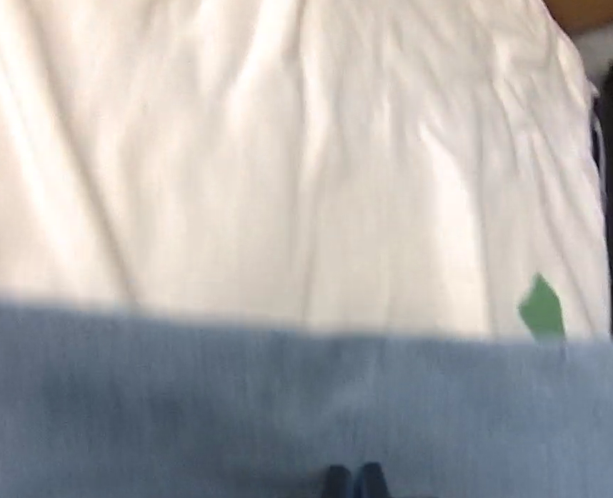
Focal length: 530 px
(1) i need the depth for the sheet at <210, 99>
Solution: Approx. 16.6 cm.
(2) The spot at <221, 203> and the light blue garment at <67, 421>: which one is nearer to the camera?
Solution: The light blue garment at <67, 421>.
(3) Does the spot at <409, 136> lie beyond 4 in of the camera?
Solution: Yes.
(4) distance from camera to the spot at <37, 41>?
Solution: Approx. 12.7 cm.
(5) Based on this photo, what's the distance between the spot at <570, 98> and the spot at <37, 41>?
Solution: Approx. 35.3 cm.
